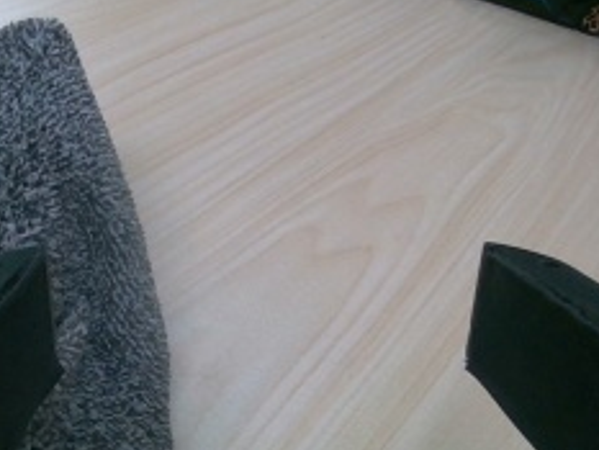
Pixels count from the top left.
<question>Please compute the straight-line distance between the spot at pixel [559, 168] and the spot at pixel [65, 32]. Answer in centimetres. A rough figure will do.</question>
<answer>24</answer>
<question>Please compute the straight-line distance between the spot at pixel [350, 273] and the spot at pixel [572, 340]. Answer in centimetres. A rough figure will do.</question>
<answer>14</answer>
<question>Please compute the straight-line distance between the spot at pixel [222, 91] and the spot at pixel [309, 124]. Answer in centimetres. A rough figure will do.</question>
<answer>4</answer>
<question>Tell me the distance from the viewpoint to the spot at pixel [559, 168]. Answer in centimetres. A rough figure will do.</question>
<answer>29</answer>
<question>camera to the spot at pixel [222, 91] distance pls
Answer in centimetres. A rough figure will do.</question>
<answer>26</answer>
